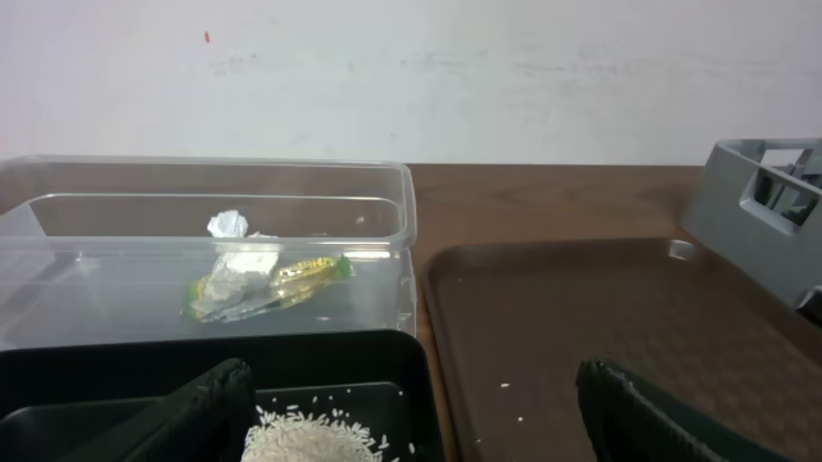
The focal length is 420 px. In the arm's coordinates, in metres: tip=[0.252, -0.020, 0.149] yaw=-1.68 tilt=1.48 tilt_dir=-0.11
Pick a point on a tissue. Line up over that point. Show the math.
Tissue: at (233, 262)
Spot straight below the gripper: below the image
Gap right in the image ≈ -0.116 m
Gap up in the image ≈ 0.162 m
Image right, in the arm's axes = (cos(yaw), sin(yaw)) = (cos(-1.68), sin(-1.68)) = (-0.109, -0.994)
Image up, in the arm's axes = (-sin(yaw), cos(yaw)) = (0.994, -0.109)
Move = gap right · image right + gap up · image up = -0.116 · (-0.109, -0.994) + 0.162 · (0.994, -0.109) = (0.174, 0.098) m
New position = tip + move = (0.252, -0.020) + (0.174, 0.098) = (0.426, 0.078) m
Distance to move = √(0.174² + 0.098²) = 0.200 m
Lined up before the move (within 0.02 m)? 0.200 ≥ 0.02, so no
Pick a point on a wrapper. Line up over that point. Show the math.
Wrapper: at (310, 272)
Spot straight below the gripper: below the image
Gap right in the image ≈ -0.066 m
Gap up in the image ≈ 0.165 m
Image right, in the arm's axes = (cos(yaw), sin(yaw)) = (cos(-1.68), sin(-1.68)) = (-0.109, -0.994)
Image up, in the arm's axes = (-sin(yaw), cos(yaw)) = (0.994, -0.109)
Move = gap right · image right + gap up · image up = -0.066 · (-0.109, -0.994) + 0.165 · (0.994, -0.109) = (0.171, 0.048) m
New position = tip + move = (0.252, -0.020) + (0.171, 0.048) = (0.423, 0.028) m
Distance to move = √(0.171² + 0.048²) = 0.178 m
Lined up before the move (within 0.02 m)? 0.178 ≥ 0.02, so no
